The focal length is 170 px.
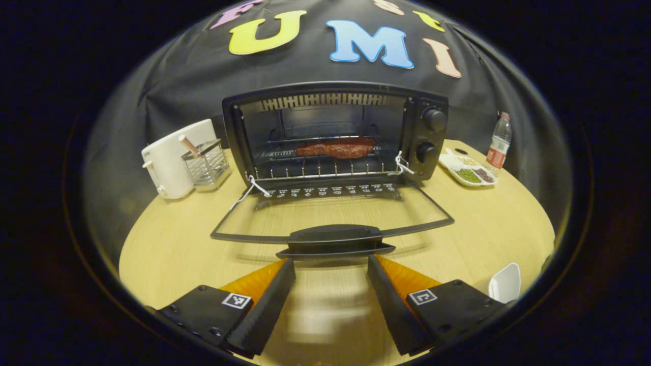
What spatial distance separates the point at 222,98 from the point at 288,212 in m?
0.60

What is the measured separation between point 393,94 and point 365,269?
26.9 cm

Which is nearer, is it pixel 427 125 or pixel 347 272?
pixel 347 272

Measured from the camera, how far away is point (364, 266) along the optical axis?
0.558ft

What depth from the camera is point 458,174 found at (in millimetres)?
315

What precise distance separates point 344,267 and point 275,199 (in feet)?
0.59

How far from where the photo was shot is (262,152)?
12.29 inches

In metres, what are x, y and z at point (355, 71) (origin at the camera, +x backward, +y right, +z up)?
(-0.464, 0.114, 0.491)

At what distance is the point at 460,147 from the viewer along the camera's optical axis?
50.8 centimetres

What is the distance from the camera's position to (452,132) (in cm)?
57.2

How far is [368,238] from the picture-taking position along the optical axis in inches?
5.84

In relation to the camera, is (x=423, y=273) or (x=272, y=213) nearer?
(x=423, y=273)

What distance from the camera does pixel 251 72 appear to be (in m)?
0.42

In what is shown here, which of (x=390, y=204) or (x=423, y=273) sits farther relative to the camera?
(x=390, y=204)

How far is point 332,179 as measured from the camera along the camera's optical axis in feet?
0.98

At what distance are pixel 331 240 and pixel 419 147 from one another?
0.741 feet

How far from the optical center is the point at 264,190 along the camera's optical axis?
28.3 centimetres

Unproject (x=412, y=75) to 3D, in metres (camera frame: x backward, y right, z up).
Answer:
(-0.454, 0.364, 0.529)

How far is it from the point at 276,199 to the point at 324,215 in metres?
0.10

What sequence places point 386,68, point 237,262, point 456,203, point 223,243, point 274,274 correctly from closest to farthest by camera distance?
point 274,274 < point 237,262 < point 223,243 < point 456,203 < point 386,68

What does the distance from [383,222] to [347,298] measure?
5.37 inches

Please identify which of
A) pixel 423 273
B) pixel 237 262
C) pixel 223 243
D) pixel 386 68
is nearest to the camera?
pixel 423 273

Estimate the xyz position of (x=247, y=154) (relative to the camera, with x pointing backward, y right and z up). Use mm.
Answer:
(-252, -134, 61)
